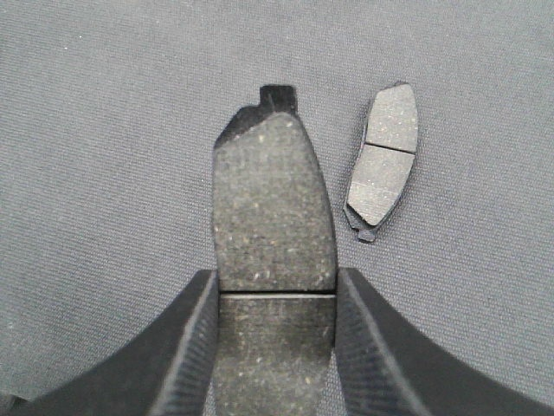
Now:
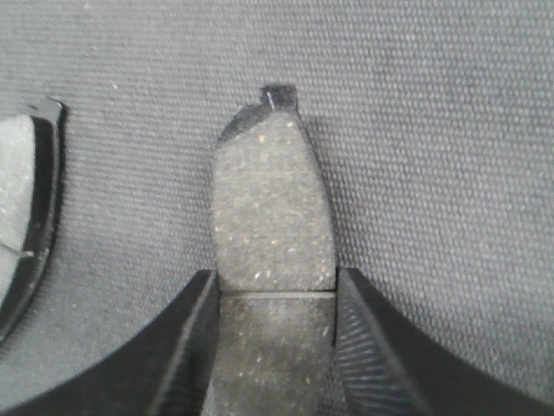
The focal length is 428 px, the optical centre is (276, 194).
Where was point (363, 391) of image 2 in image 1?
on the gripper
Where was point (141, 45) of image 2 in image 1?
[178, 42]
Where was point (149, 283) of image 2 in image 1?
[157, 144]
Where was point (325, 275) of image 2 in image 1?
moved
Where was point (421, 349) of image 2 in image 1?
on the gripper
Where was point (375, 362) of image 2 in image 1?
on the gripper
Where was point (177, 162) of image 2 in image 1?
[185, 92]
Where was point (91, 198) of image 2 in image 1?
[135, 103]
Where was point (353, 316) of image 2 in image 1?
on the gripper
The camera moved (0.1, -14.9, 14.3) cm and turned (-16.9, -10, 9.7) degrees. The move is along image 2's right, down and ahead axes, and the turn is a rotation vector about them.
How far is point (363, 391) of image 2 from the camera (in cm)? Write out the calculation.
Match in image 1: it moves with the camera, so can't triangulate
Estimated depth ≈ 9.2 cm
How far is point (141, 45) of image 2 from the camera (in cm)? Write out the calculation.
Match in image 1: (178, 42)
Lens distortion: small
Corrected for the turn = (178, 42) rotated by (16.9, 10, -9.7) degrees = (207, -97)
Shift in y = -97 − 45 = -142 px
Pixels from centre = -97 − 194 = -291 px
Depth = (focal length × move down − pixels from centre × move ahead) ÷ shift = (428 × (-14.9) − (-291) × 14.3) ÷ (-142) = (-6377.2 − (-4161.3)) ÷ (-142) = -2215.9 ÷ (-142) = 15.6 cm
